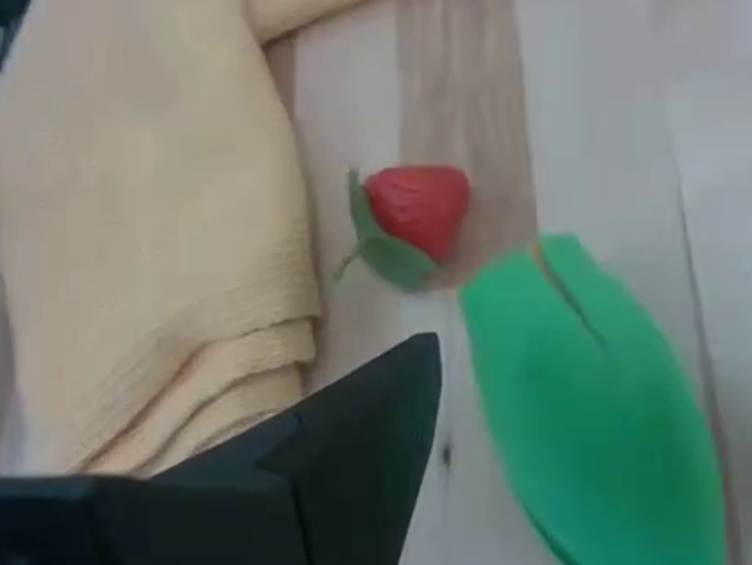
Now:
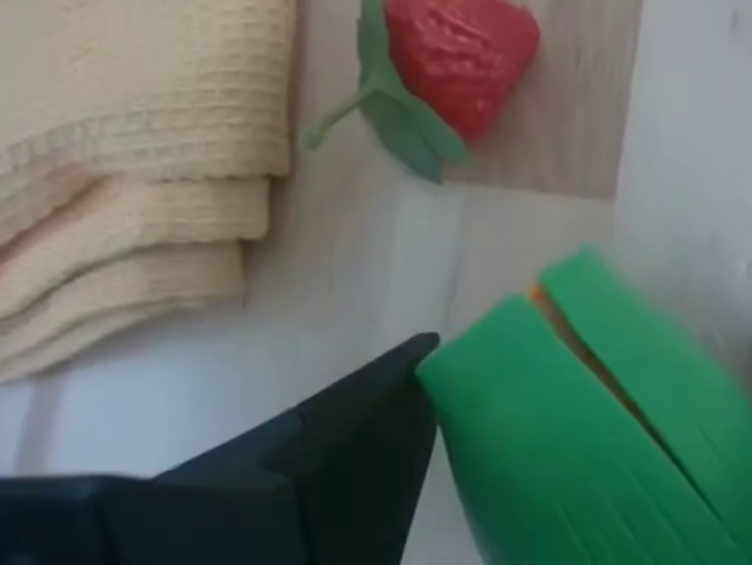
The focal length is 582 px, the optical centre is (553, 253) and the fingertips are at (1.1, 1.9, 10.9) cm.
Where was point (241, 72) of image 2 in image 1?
[281, 252]
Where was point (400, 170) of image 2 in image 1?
[395, 291]
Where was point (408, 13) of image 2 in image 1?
[380, 189]
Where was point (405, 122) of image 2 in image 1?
[391, 254]
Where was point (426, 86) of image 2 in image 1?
[400, 228]
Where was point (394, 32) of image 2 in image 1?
[373, 202]
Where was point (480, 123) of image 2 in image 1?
[441, 244]
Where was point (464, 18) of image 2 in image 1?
[416, 184]
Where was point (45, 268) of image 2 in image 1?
[172, 416]
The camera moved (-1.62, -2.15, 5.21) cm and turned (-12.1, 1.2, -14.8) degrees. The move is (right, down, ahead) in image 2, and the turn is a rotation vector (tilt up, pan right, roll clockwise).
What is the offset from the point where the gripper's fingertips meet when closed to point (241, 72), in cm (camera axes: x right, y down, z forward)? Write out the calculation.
In image 1: (281, 252)
Lens distortion: small
Corrected for the turn = (281, 252) rotated by (12.1, -1.2, 14.8) degrees = (282, 52)
Disparity in x = 282 - 241 = 41 px
Pixels from centre = 282 - 553 = -271 px
Depth = (focal length * move right - pixels from centre * move ahead) / disparity = (582 * (-1.62) - (-271) * 5.21) / 41 = (-942.84 - (-1411.91)) / 41 = 469.07 / 41 = 11.4 cm
Right of the camera = (x - centre x) * depth / focal length = (241 - 553) * 11.4 / 582 = -6.1 cm
Down from the camera = (y - centre y) * depth / focal length = (72 - 253) * 11.4 / 582 = -3.5 cm
Offset = (right, down, depth) - fingertips = (-6.1, -3.5, 11.4) - (1.1, 1.9, 10.9) = (-7.2, -5.4, 0.5) cm
Between the fingers? no
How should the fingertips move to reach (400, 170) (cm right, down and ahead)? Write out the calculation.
In image 1: (395, 291)
Lens distortion: small
Corrected for the turn = (395, 291) rotated by (12.1, -1.2, 14.8) degrees = (391, 124)
Disparity in y = 124 - 170 = -46 px
Pixels from centre = 124 - 253 = -129 px
Depth = (focal length * move down - pixels from centre * move ahead) / disparity = (582 * (-2.15) - (-129) * 5.21) / (-46) = (-1251.3 - (-672.09)) / (-46) = -579.21 / (-46) = 12.6 cm
Right of the camera = (x - centre x) * depth / focal length = (400 - 553) * 12.6 / 582 = -3.3 cm
Down from the camera = (y - centre y) * depth / focal length = (170 - 253) * 12.6 / 582 = -1.8 cm
Offset = (right, down, depth) - fingertips = (-3.3, -1.8, 12.6) - (1.1, 1.9, 10.9) = (-4.4, -3.7, 1.7) cm
Between the fingers? no
